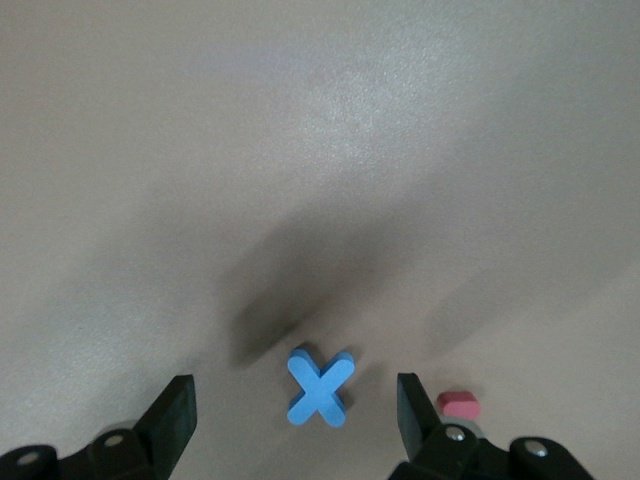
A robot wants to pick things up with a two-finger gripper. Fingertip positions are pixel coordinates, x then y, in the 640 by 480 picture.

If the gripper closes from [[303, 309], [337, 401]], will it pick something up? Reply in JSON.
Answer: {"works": false, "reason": "finger_hits_object"}

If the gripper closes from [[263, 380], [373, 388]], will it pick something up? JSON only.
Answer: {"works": true}

